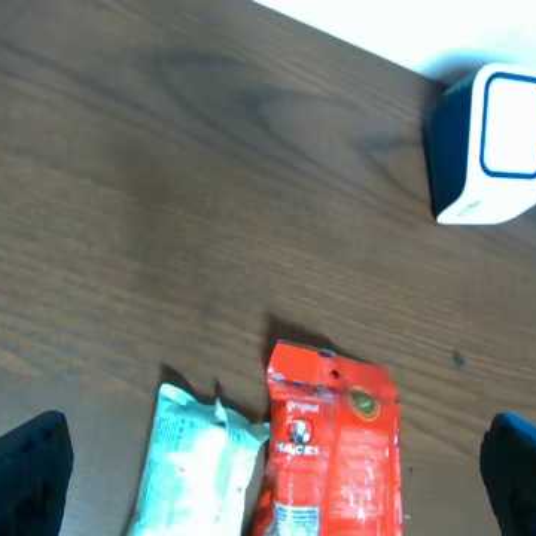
In this picture, how far from the camera is the larger red snack packet seen at 331,493?
A: 0.333 meters
B: 0.570 meters
A
Gripper vs the larger red snack packet seen at 331,493 in the camera picture: move up or move down to point straight at it?
A: down
B: up
A
Estimate how far the larger red snack packet seen at 331,493 sits to the left or right of the gripper tips.
A: left: 0.041 meters
B: right: 0.041 meters
B
